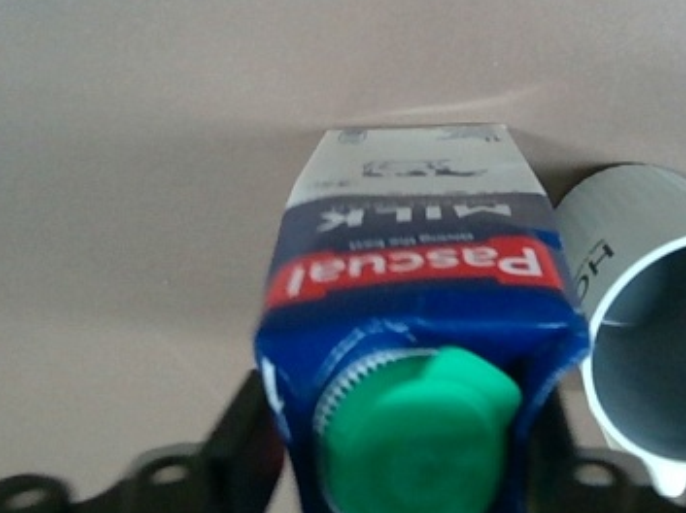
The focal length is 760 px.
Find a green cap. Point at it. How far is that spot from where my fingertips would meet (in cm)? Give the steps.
Where the fingertips would meet: pixel (399, 438), depth ≈ 16.4 cm
Green cap: pixel (412, 438), depth ≈ 12.8 cm
Ahead = object depth - fingertip depth = 12.8 - 16.4 = -3.6 cm
Right of the fingertips ≈ 0.5 cm
Down from the fingertips ≈ -1.4 cm
Total distance = sqrt(ahead^2 + right^2 + down^2) = sqrt((-3.6)^2 + 0.5^2 + (-1.4)^2) = 3.9 cm
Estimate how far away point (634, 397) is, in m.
0.279
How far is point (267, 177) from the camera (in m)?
0.312
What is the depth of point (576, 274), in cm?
25.6
